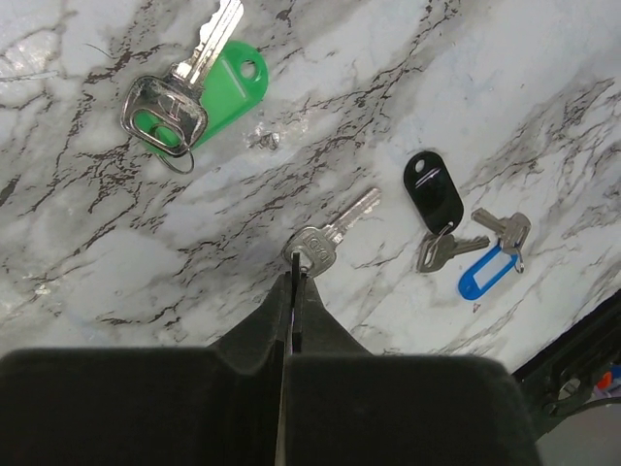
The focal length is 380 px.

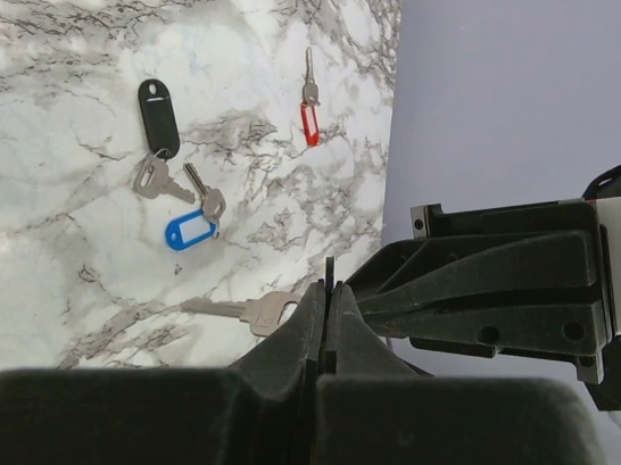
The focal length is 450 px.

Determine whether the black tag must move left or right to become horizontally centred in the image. Right.
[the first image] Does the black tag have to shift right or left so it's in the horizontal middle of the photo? Left.
